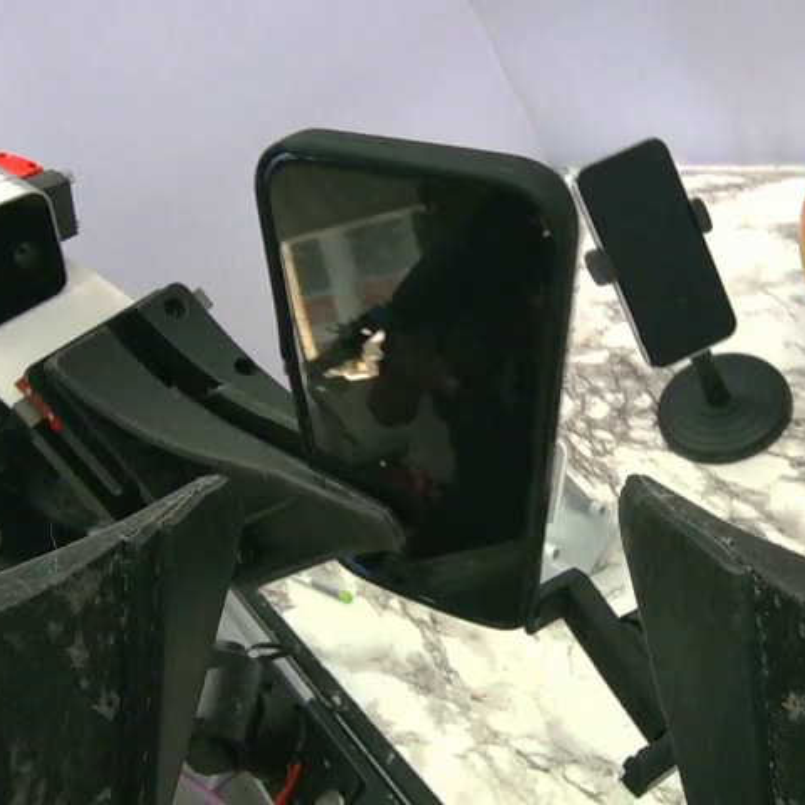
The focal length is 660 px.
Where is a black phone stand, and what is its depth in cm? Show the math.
Pixel: (727, 403)
Opposite edges: (660, 402), (790, 415)
Apparent size = √((790 - 660)² + (415 - 402)²) = 131 px
Physical size ≈ 10.8 cm
Distance = focal length × physical size / apparent size = 660 × 10.8 / 131 = 54.4 cm
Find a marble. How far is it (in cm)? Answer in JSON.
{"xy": [503, 716], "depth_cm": 51.9}
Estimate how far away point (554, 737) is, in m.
0.491
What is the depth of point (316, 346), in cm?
16.6
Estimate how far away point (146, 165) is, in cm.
65.7
